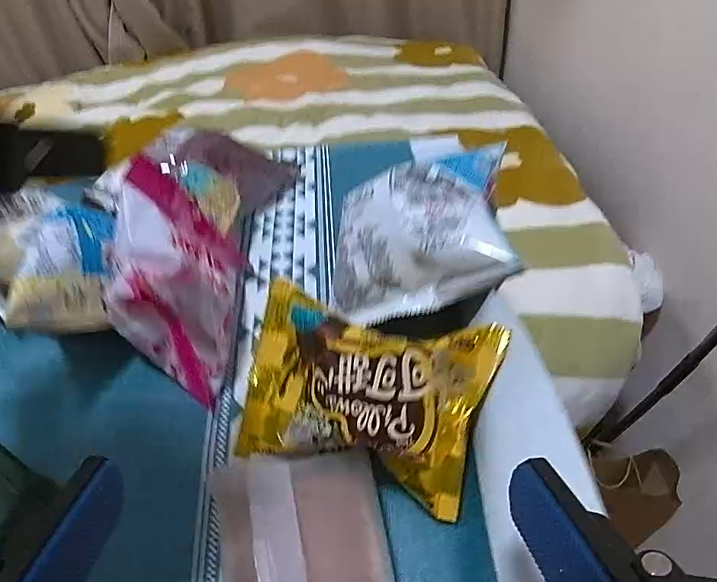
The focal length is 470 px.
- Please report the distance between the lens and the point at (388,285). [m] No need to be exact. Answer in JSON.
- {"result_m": 0.22}
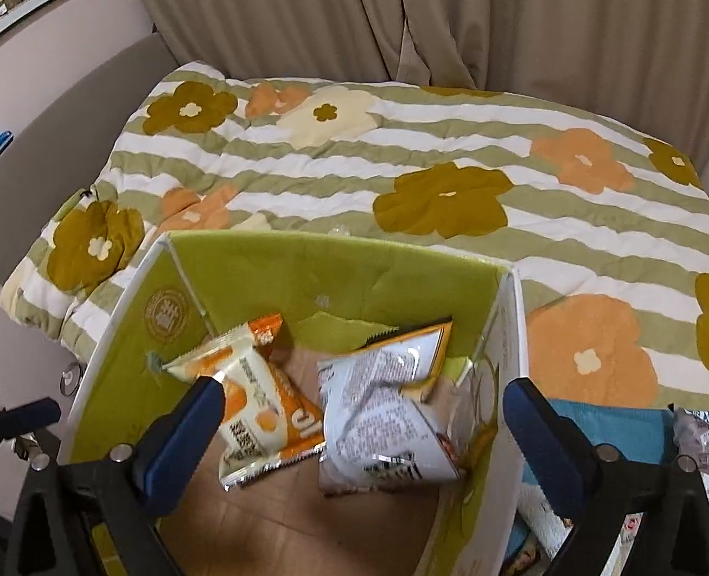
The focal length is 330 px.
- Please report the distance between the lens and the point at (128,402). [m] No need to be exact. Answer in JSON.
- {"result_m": 0.19}
